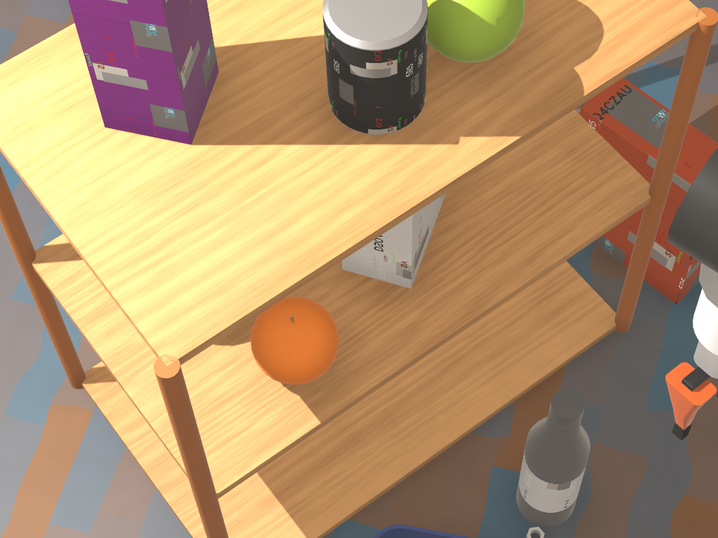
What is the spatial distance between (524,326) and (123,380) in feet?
1.615

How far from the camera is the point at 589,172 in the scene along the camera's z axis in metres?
1.421

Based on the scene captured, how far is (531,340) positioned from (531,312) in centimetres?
3.3

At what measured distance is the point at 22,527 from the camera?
1537 millimetres

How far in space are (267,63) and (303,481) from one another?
1.734ft

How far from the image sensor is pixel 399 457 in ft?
5.103

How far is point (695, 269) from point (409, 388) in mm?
331

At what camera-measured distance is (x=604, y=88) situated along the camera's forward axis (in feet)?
3.822

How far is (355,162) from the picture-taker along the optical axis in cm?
112.6

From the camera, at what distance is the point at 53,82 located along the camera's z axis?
1169mm

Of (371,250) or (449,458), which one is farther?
(449,458)

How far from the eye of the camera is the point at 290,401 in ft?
4.297

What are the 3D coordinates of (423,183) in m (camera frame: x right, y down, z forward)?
(0.048, -0.063, 1.115)

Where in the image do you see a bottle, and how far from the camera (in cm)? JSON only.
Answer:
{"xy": [554, 461], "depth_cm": 139.6}

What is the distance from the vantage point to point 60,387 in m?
1.615

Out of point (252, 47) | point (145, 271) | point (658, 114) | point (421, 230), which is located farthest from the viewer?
point (658, 114)

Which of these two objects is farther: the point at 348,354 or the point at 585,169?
the point at 585,169

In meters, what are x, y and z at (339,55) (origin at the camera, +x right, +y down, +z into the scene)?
(-0.014, -0.151, 1.067)
